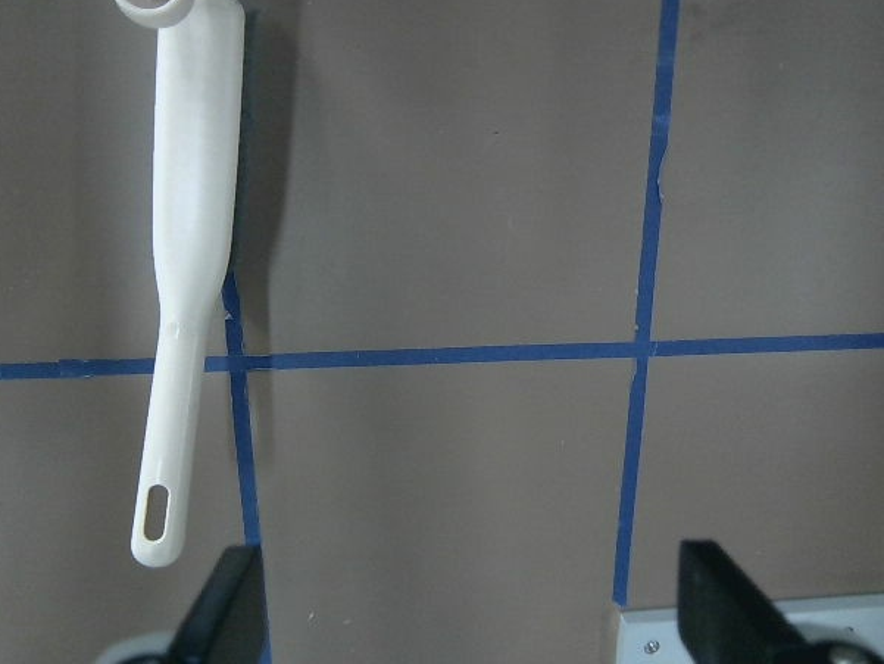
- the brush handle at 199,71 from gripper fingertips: 25.3 centimeters
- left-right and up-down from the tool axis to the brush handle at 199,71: left: 11.2 centimeters and up: 15.4 centimeters
